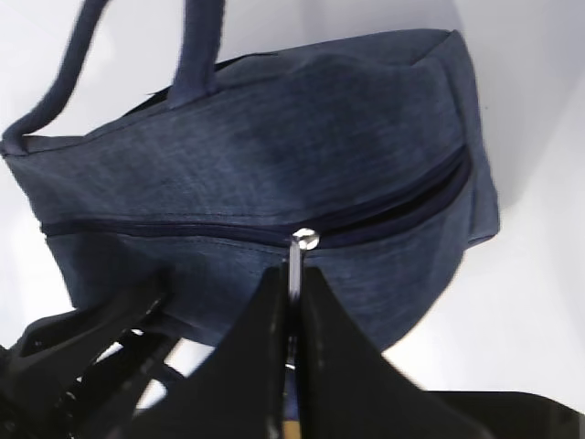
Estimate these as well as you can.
Operator: How long would a straight line from the point at x=114, y=32 to the point at x=548, y=299 be? In inches, please.
Robot: Roughly 16.1 inches in a straight line.
Operator: Which is nearer to us in this shot, the point at x=311, y=298 or the point at x=548, y=299?
Robot: The point at x=311, y=298.
Operator: I want to know how far the point at x=303, y=274 is from the camera. In inches, please.
Robot: 4.3 inches, roughly.
Operator: Estimate the distance between the camera and the point at x=114, y=32. In inches, please.
Robot: That's 16.0 inches.
Operator: Which of these is closer to the viewer: the point at x=315, y=414 or the point at x=274, y=41?
Robot: That would be the point at x=315, y=414.
Operator: how far between the point at x=274, y=41 and the point at x=303, y=274
In inches, please.
Robot: approx 10.5 inches
